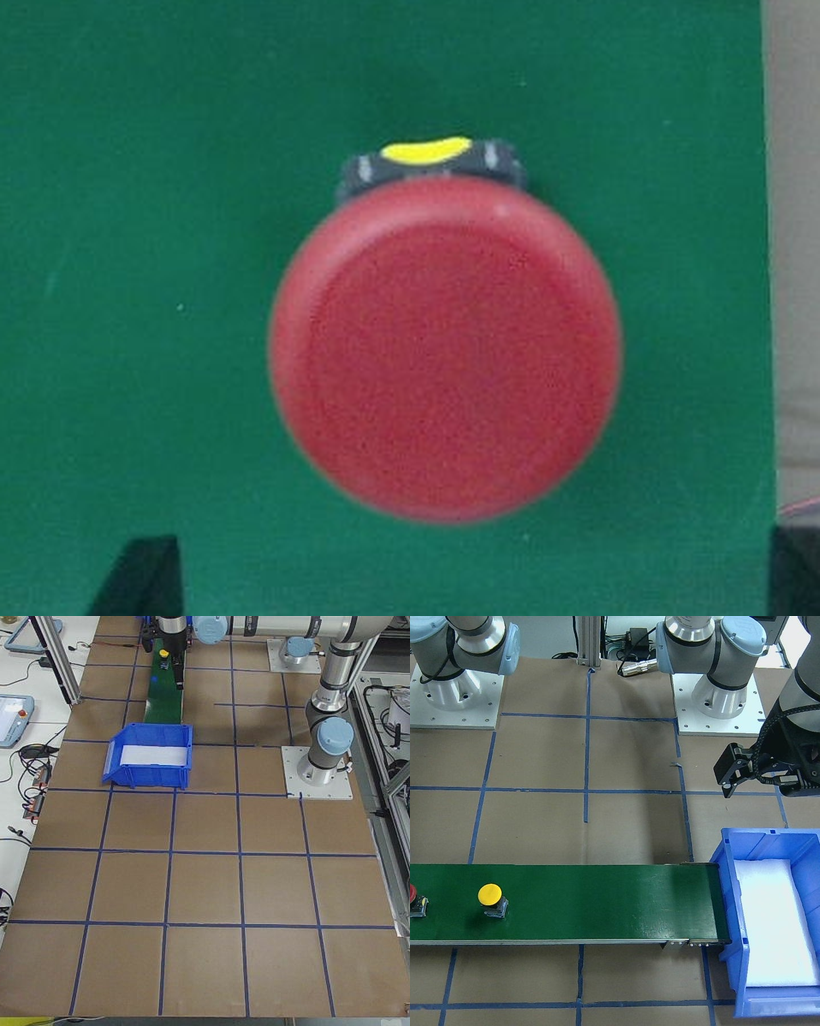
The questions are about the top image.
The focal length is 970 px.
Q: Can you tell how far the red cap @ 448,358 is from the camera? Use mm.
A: about 142 mm
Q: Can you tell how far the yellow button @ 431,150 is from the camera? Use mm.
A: about 168 mm
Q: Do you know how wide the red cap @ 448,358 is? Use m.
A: about 0.052 m
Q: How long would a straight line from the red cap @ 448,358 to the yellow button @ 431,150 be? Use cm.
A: about 4.1 cm
